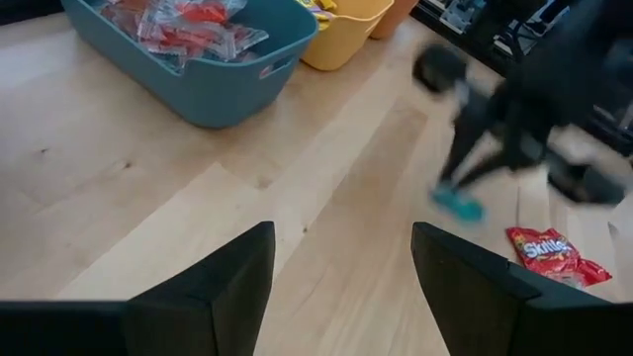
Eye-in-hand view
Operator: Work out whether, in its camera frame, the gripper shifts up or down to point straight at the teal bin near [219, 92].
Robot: up
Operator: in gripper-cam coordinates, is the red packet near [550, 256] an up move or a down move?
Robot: down
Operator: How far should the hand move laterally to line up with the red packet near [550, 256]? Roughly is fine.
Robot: right 22 cm
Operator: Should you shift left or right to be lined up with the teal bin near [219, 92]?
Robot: left
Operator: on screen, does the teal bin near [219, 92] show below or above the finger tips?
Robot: above
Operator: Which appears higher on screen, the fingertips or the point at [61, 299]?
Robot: the fingertips
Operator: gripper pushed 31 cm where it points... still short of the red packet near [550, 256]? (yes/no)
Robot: no
